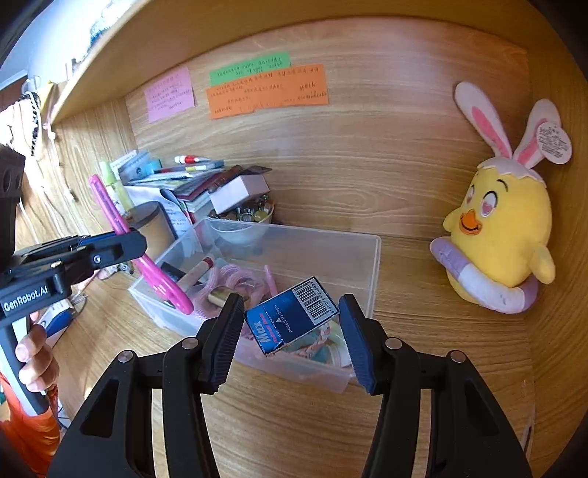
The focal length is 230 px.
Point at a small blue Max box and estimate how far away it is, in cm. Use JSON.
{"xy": [303, 307], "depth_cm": 11.9}
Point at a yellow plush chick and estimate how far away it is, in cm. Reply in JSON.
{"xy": [480, 243], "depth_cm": 17.3}
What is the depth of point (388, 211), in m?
0.338
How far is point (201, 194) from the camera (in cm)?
34.8
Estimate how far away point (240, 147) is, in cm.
36.6
